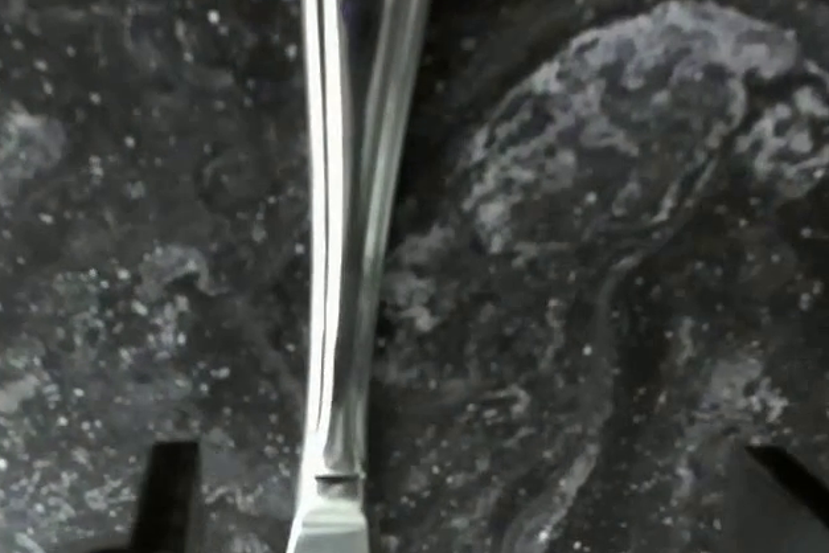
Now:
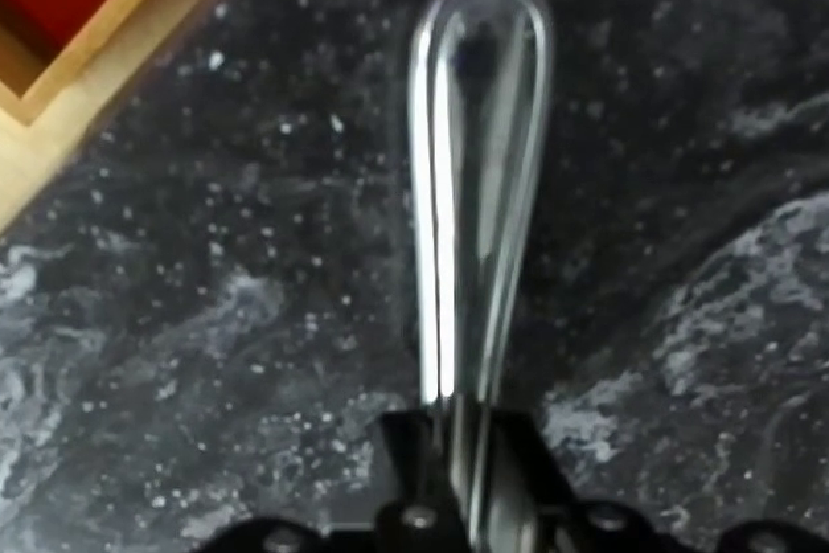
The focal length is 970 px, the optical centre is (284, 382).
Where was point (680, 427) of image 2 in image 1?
[503, 292]
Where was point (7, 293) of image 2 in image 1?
out of view
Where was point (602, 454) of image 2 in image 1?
[422, 322]
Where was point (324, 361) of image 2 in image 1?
[114, 211]
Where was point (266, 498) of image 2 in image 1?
[70, 366]
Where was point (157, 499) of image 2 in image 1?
out of view
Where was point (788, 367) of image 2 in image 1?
[613, 222]
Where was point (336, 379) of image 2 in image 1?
[129, 230]
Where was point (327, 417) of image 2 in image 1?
[123, 274]
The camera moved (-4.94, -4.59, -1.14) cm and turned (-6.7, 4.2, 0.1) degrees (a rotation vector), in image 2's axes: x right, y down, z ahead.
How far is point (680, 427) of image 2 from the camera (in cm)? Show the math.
In image 1: (503, 292)
Lens distortion: small
Corrected for the turn = (503, 292) rotated by (6.7, -4.2, -0.1) degrees = (432, 178)
Disparity in y = 178 - 427 = -249 px
Pixels from centre = 178 - 382 = -204 px
Depth = (focal length * move down - pixels from centre * move ahead) / disparity = (970 * (-4.59) - (-204) * (-1.14)) / (-249) = (-4452.3 - 232.56) / (-249) = -4684.86 / (-249) = 18.8 cm
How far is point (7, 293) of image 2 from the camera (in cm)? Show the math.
In image 1: out of view, so can't triangulate
Depth ~ 16.4 cm
